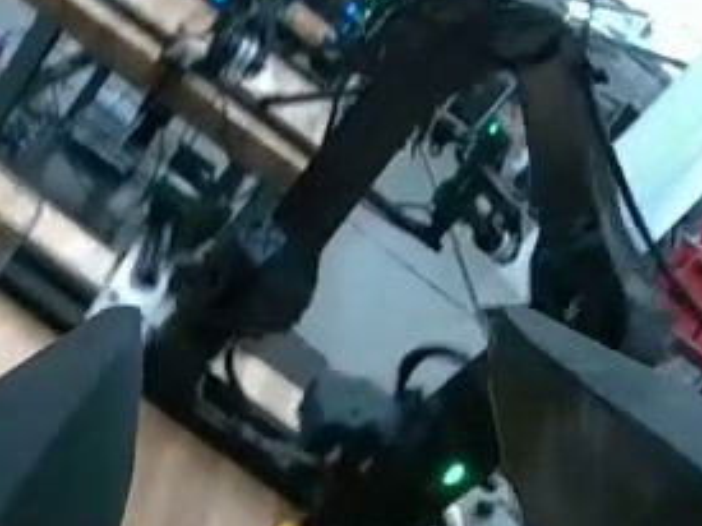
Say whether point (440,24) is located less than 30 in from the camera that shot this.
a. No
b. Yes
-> b.
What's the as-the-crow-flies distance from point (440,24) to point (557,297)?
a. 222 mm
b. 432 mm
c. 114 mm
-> a.
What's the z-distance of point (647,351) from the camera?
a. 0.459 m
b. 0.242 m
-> a.
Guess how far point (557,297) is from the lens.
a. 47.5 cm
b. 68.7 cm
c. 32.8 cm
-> a.
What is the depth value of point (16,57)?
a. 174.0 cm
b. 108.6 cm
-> a.
